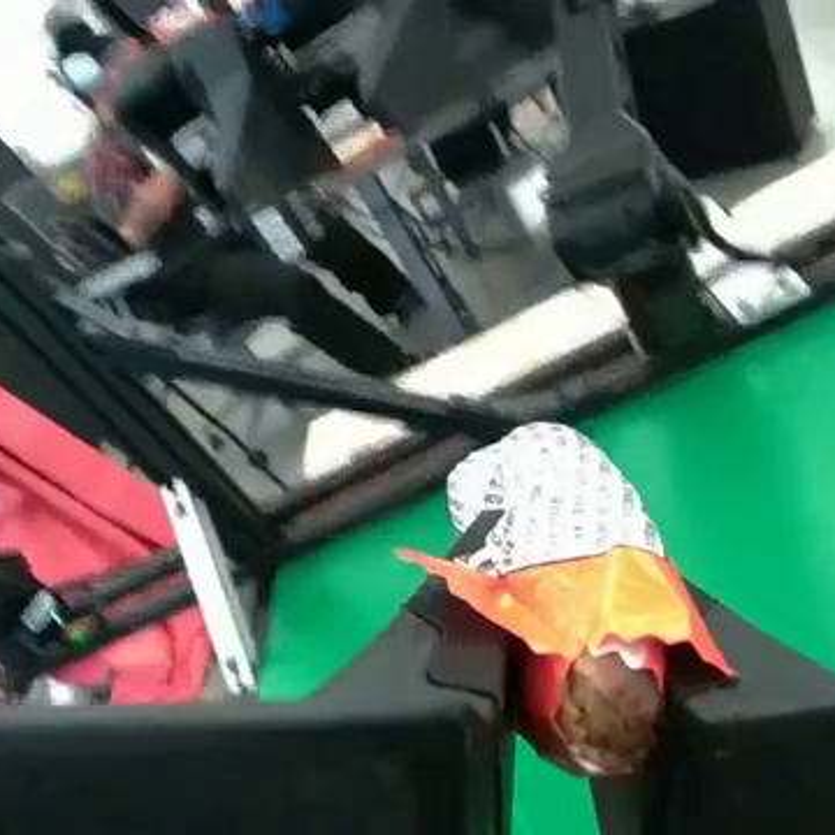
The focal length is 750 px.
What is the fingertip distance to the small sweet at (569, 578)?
1.3 in
